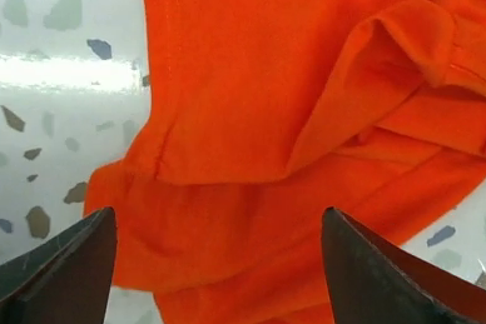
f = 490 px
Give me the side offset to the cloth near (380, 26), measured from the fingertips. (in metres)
0.065 meters to the right
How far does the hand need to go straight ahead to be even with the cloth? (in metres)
0.086 meters
